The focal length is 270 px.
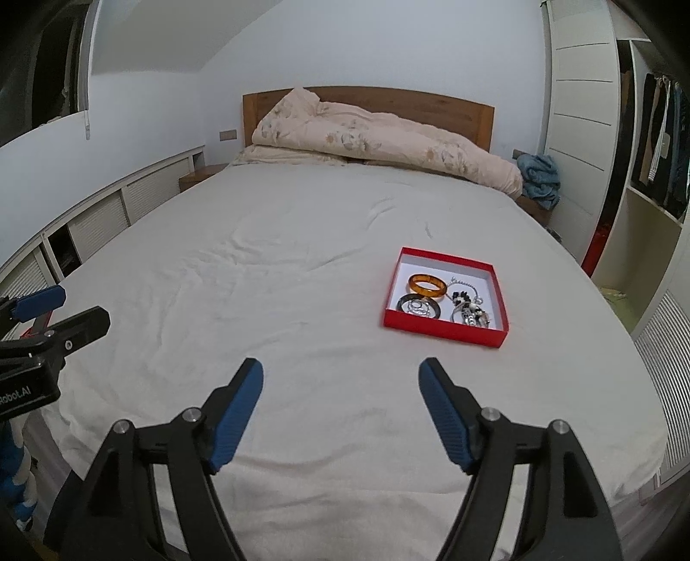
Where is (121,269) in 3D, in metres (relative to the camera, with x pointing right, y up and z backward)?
(-0.600, 0.057, -0.540)

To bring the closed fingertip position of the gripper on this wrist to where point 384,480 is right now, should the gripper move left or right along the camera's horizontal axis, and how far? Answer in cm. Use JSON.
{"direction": "right", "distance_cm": 4.5}

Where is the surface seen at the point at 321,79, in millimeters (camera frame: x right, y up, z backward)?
(-143, 1477, -1420)

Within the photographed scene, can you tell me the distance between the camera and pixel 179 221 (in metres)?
0.773

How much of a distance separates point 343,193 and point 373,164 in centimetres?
60.2

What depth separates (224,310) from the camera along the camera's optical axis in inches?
17.10

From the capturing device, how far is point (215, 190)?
1039 mm

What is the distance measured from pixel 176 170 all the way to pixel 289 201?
4.753 ft

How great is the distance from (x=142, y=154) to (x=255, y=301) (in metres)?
1.646

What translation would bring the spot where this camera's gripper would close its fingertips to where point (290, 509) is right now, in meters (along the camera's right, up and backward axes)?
(-0.052, -0.186, -0.068)

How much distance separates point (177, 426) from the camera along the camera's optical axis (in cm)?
6.6

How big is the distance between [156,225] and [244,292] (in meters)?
0.618

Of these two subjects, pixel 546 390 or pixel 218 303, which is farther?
pixel 218 303

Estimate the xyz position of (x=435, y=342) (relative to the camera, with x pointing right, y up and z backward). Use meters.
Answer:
(0.143, -0.080, -0.383)

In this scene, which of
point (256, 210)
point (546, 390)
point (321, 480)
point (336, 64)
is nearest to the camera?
point (321, 480)

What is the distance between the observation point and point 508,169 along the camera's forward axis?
1.170 metres

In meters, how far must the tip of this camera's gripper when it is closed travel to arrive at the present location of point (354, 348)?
0.252

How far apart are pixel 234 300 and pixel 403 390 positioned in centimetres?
32.5

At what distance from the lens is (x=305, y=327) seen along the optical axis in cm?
41.0

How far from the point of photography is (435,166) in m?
1.266

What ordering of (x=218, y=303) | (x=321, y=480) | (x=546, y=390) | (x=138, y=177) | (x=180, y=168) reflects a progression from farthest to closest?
(x=180, y=168), (x=138, y=177), (x=218, y=303), (x=546, y=390), (x=321, y=480)

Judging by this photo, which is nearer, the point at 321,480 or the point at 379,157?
the point at 321,480

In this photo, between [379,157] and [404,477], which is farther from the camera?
[379,157]

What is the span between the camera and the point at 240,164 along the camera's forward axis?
147.8 cm

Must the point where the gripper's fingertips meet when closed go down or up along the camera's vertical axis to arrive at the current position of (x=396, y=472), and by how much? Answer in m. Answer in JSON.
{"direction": "down", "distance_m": 0.160}

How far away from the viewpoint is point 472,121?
140.3 cm

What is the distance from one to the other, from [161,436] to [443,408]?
0.329 feet
